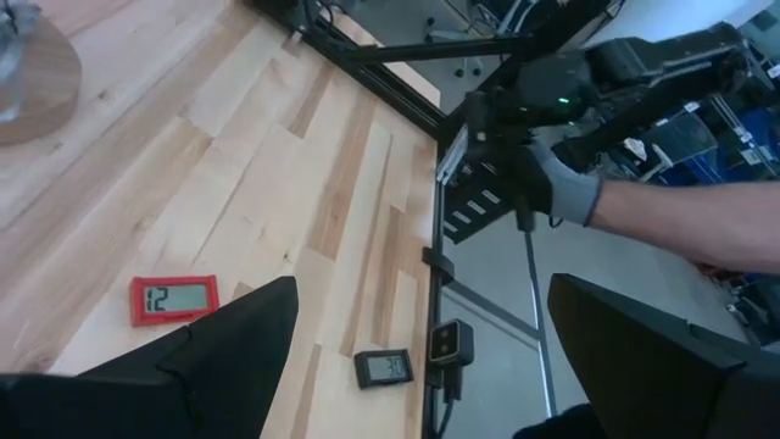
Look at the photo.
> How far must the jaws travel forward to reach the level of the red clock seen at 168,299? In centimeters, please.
I'd say 18.0 cm.
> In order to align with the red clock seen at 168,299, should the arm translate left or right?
That's left.
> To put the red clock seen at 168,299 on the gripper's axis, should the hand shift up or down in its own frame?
Move down.
